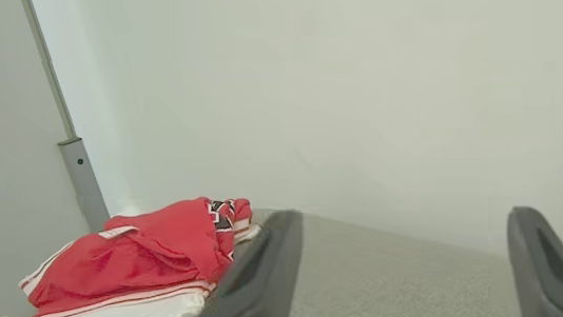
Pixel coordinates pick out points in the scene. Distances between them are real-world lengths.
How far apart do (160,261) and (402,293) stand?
0.238 meters

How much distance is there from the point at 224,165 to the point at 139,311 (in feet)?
1.756

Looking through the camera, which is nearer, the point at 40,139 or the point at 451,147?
the point at 451,147

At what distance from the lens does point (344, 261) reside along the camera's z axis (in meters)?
0.510

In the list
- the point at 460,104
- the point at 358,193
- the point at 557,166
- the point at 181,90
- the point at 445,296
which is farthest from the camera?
the point at 181,90

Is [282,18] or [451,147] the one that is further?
[282,18]

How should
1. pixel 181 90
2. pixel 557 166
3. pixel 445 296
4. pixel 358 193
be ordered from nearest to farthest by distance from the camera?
1. pixel 445 296
2. pixel 557 166
3. pixel 358 193
4. pixel 181 90

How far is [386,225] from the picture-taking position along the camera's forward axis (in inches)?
29.73

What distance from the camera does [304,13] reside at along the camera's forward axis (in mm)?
755

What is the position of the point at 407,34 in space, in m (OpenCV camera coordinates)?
(0.156, -0.157, 0.641)

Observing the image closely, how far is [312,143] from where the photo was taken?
81.8 cm

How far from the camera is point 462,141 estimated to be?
62.1 cm

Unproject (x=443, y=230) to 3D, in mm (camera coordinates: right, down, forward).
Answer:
(219, 97, 678)

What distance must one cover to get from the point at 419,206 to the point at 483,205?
10.3 centimetres

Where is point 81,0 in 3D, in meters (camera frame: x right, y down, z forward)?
(-0.377, -0.306, 1.167)

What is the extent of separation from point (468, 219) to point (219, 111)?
0.493m

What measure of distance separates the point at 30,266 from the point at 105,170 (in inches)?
9.71

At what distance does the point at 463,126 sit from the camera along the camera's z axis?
0.614 metres

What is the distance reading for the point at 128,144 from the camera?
4.015 ft

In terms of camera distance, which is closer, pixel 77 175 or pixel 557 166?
pixel 557 166

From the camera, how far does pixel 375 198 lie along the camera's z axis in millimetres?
754

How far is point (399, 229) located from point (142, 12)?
61.4cm

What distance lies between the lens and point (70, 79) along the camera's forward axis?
1186 mm
